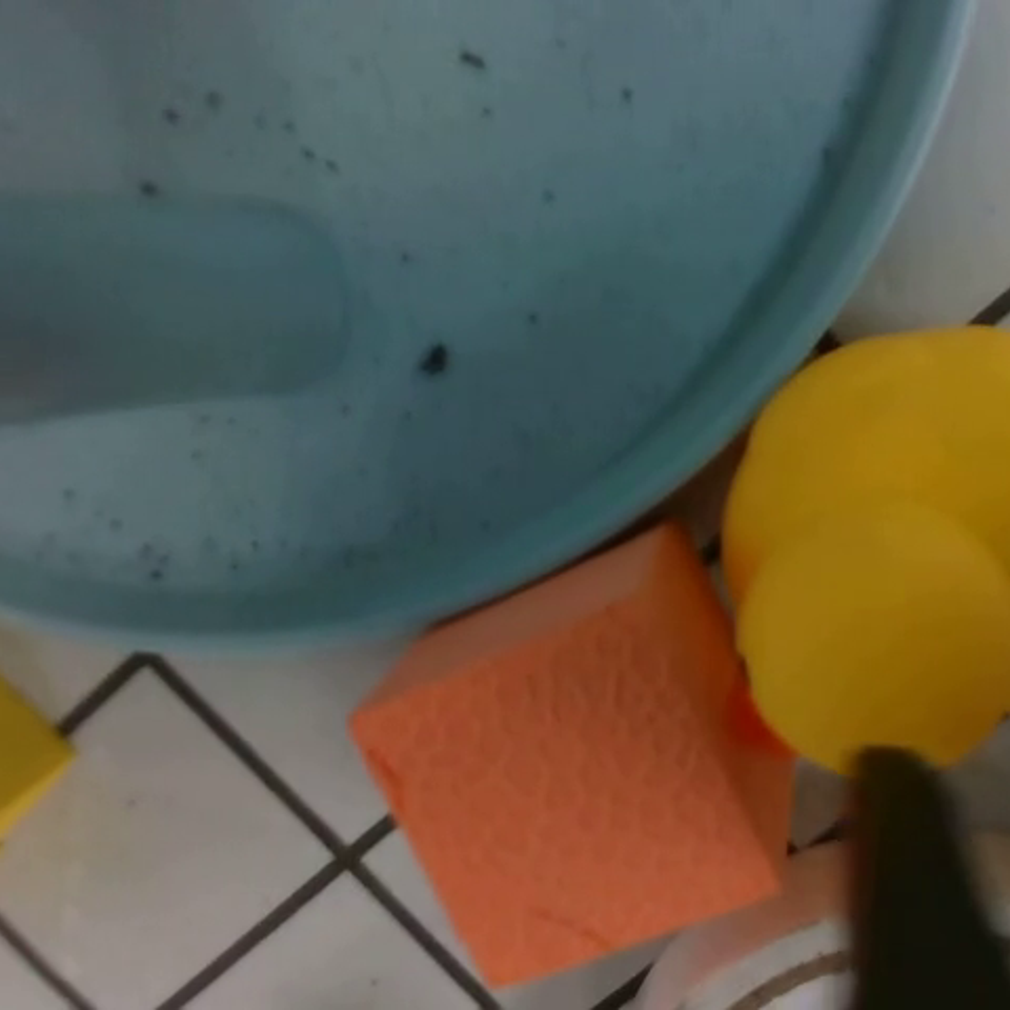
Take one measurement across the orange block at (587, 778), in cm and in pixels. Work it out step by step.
Actual span ≈ 4.4 cm
Opposite edges: (504, 600), (661, 938)
Apparent span = √((661 − 504)² + (938 − 600)²) = 373 px
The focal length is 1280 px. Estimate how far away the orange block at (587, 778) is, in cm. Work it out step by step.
Distance from the camera = focal length × actual span / apparent span = 1280 × 4.4 / 373 = 15.1 cm
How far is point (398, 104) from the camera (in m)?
0.169
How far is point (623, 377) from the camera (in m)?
0.166
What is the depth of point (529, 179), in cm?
16.8
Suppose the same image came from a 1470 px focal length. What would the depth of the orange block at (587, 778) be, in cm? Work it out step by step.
Distance from the camera = focal length × actual span / apparent span = 1470 × 4.4 / 373 = 17.3 cm
